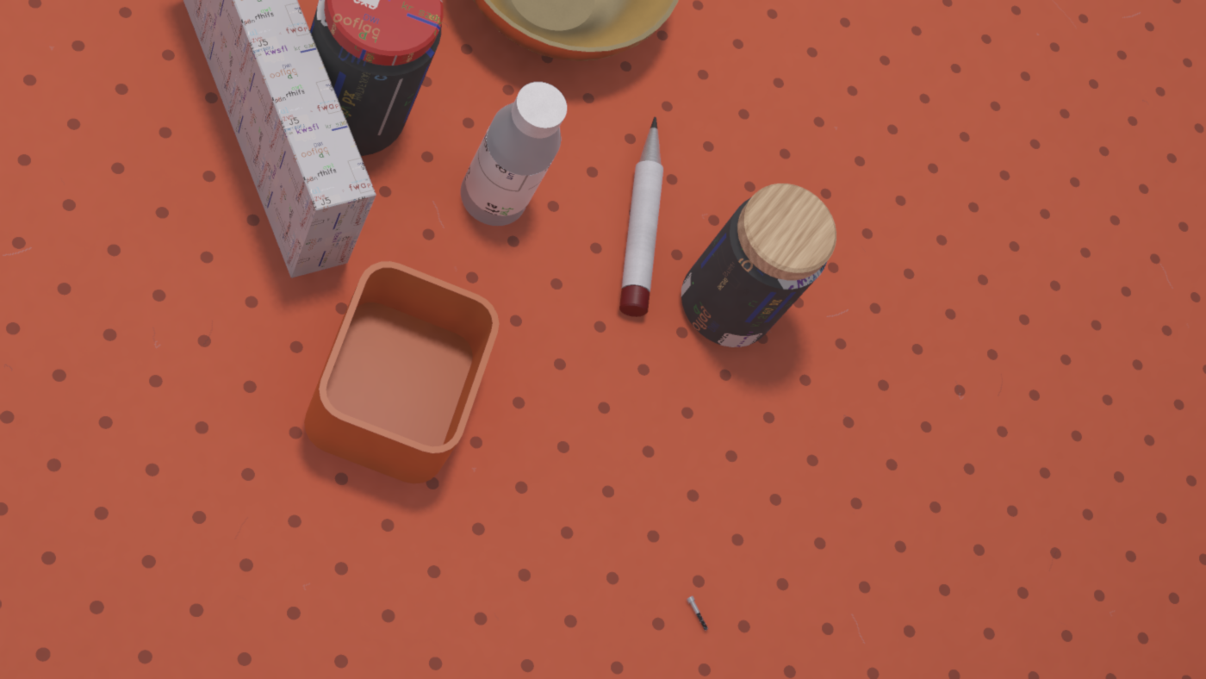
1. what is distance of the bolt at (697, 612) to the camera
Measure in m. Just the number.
1.23
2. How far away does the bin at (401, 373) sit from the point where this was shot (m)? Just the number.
1.24
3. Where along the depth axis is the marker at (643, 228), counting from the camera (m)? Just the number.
1.30
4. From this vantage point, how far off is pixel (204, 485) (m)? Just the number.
1.18
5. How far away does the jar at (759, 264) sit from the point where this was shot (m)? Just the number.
1.21
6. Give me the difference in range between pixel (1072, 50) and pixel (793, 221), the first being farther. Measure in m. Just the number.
0.26
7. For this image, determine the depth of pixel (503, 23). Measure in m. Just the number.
1.29
